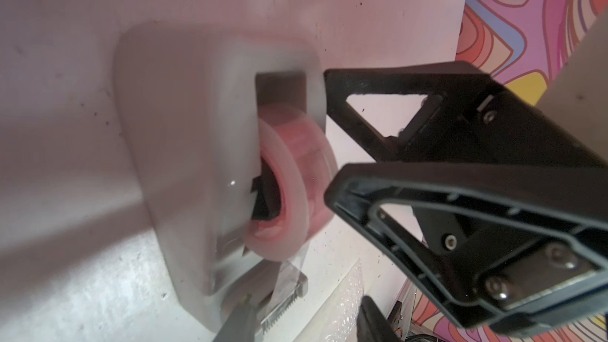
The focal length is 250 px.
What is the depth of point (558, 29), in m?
0.441
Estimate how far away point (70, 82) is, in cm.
7.2
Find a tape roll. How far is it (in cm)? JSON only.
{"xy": [296, 149], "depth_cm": 7.5}
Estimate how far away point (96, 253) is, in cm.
8.7
